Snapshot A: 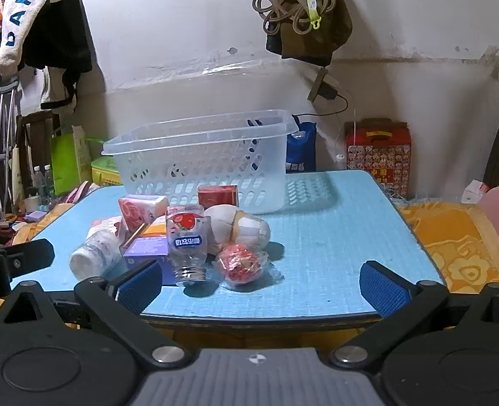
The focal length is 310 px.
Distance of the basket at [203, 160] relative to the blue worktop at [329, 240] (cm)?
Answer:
19.1 centimetres.
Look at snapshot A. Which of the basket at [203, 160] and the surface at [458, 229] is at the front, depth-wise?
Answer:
The basket at [203, 160].
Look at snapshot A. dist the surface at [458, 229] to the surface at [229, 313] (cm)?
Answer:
69.9 centimetres.
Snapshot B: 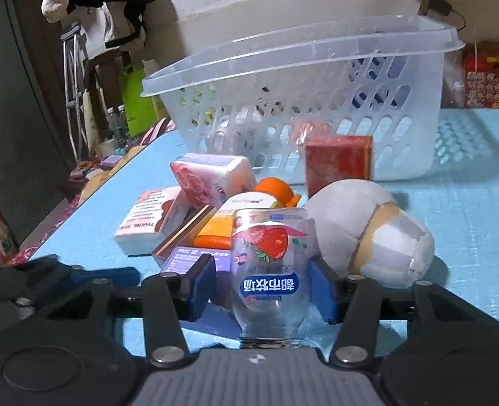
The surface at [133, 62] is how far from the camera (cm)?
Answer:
127.7 centimetres.
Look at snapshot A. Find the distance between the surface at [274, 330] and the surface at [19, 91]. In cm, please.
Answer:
189.4 centimetres.
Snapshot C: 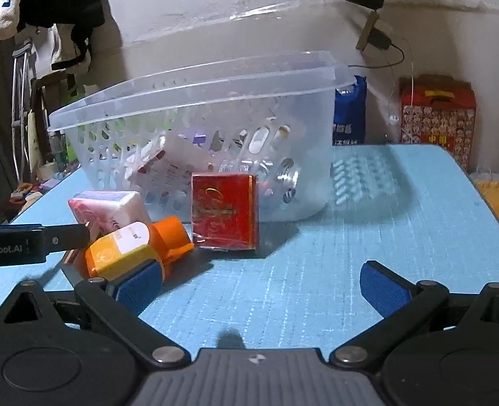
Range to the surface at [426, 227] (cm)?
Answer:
22.9 centimetres.
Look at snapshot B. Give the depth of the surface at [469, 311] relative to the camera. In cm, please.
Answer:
6.4 centimetres.
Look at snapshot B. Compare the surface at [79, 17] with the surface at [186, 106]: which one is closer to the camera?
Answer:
The surface at [186, 106].
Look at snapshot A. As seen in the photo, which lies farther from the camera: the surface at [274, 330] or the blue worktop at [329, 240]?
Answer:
The blue worktop at [329, 240].
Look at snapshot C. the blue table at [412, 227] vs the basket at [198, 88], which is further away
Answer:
The blue table.
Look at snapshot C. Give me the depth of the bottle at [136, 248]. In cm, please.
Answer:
20.1 centimetres.
